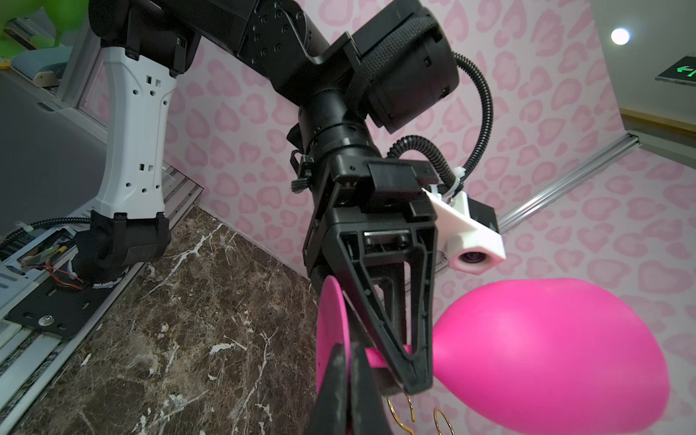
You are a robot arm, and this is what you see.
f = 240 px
pixel (288, 277) depth (from camera):
729 millimetres.
pixel (260, 243) vs pixel (189, 280) closest:
Pixel (189, 280).
real distance pixel (260, 243) to pixel (548, 167):
906 millimetres.
pixel (238, 184) depth value:
680 millimetres.
pixel (573, 218) to pixel (238, 184) straight line:
946 millimetres.
